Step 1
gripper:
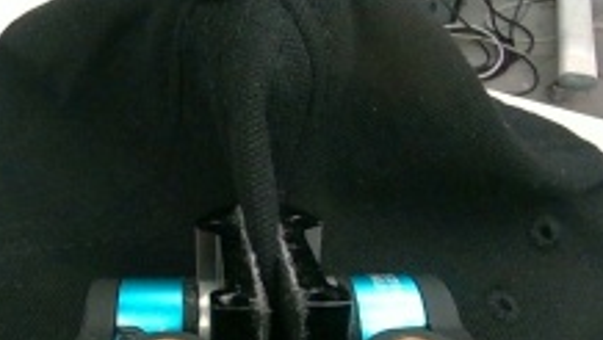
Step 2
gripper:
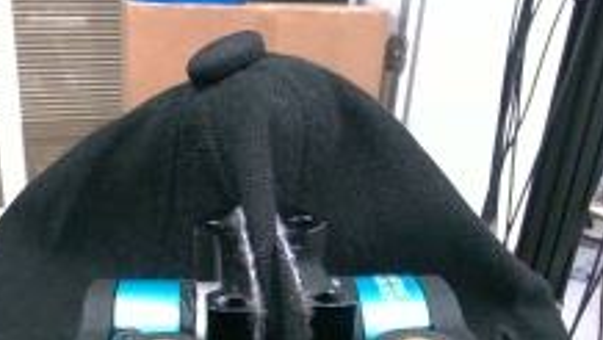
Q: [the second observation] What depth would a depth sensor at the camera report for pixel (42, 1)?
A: The estimated depth of pixel (42, 1) from the camera is 1.87 m.
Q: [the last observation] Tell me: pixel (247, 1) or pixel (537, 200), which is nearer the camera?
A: Out of pixel (247, 1) and pixel (537, 200), closest to the camera is pixel (537, 200).
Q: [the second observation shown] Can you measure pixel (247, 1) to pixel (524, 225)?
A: The 3D distance between pixel (247, 1) and pixel (524, 225) comes to 0.94 m.
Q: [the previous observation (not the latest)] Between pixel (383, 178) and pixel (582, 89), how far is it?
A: Straight-line distance, pixel (582, 89) to pixel (383, 178): 1.40 m.
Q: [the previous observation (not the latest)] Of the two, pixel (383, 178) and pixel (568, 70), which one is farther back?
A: Of the pair pixel (383, 178) and pixel (568, 70), the one farther out is pixel (568, 70).
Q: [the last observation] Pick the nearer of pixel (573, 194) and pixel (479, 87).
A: Between pixel (479, 87) and pixel (573, 194), the nearer to the camera turns out to be pixel (573, 194).
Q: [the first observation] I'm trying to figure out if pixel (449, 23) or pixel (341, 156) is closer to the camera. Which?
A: Between pixel (341, 156) and pixel (449, 23), the nearer to the camera turns out to be pixel (341, 156).
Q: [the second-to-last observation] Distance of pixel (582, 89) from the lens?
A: Along the camera's viewing axis, pixel (582, 89) is 1.42 m out.
